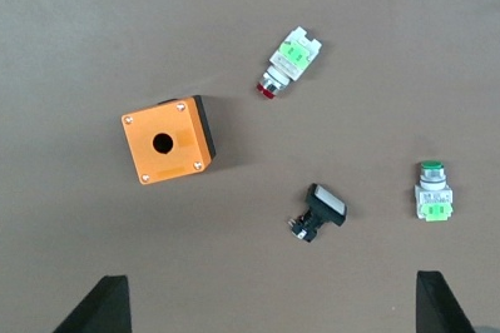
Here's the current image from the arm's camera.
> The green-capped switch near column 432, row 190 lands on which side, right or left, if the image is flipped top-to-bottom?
Right.
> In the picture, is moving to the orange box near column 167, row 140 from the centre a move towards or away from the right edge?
Away from.
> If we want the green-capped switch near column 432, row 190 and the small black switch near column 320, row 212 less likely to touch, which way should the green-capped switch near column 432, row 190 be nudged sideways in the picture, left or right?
Right.
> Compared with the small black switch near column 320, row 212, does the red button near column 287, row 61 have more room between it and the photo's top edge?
No.
